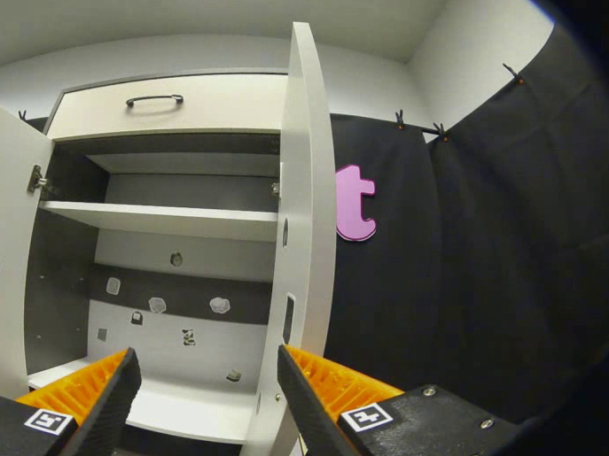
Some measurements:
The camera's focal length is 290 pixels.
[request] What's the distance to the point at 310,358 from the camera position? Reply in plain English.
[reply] About 13.3 centimetres from the camera.
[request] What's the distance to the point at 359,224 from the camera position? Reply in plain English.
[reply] About 89.2 centimetres from the camera.
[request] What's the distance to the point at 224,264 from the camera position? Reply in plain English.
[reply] About 63.5 centimetres from the camera.
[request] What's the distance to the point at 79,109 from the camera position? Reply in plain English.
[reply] About 37.9 centimetres from the camera.
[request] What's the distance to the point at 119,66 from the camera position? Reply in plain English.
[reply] About 121.2 centimetres from the camera.
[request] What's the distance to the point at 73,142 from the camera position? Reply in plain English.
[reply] About 38.3 centimetres from the camera.
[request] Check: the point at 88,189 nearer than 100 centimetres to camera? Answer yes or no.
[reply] yes
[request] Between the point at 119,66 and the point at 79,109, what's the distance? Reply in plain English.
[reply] I get 137.3 centimetres.
